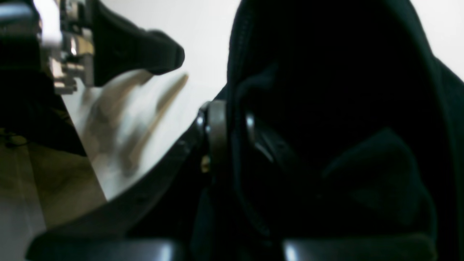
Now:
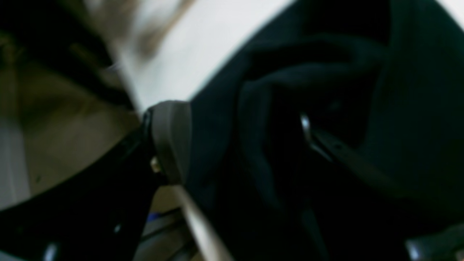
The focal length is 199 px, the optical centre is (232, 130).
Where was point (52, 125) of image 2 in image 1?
[68, 201]
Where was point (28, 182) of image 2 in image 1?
out of view
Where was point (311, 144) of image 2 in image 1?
on the gripper
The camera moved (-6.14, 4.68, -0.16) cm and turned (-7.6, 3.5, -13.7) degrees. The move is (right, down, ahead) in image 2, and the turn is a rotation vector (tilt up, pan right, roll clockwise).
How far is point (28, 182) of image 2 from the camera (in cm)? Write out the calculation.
Same point in image 1: out of view, so can't triangulate
Estimated depth ≈ 109.7 cm
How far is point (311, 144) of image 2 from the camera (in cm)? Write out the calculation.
Same point in image 1: it moves with the camera, so can't triangulate
Estimated depth ≈ 7.8 cm
